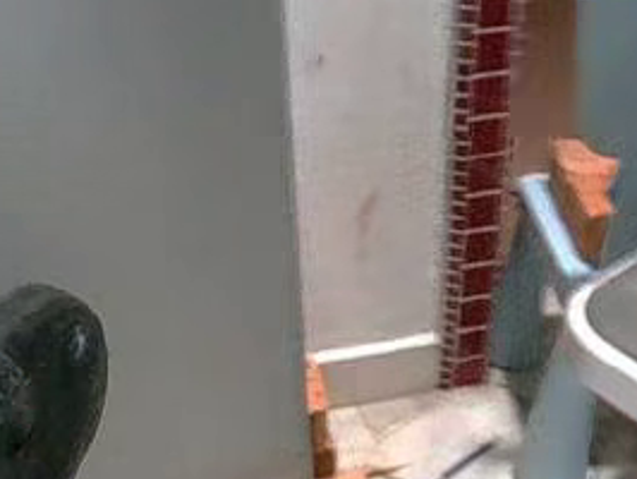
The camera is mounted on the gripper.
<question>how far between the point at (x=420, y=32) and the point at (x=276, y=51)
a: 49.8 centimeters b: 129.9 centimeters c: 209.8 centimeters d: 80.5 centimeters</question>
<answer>a</answer>
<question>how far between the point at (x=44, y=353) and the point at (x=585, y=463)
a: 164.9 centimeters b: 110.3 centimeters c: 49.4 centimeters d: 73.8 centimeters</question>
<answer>b</answer>
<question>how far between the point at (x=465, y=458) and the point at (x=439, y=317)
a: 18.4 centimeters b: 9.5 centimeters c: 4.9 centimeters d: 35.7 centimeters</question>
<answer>a</answer>
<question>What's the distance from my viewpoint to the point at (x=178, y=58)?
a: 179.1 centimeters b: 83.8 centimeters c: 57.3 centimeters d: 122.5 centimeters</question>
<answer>c</answer>
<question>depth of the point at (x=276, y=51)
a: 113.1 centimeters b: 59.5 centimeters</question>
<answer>b</answer>
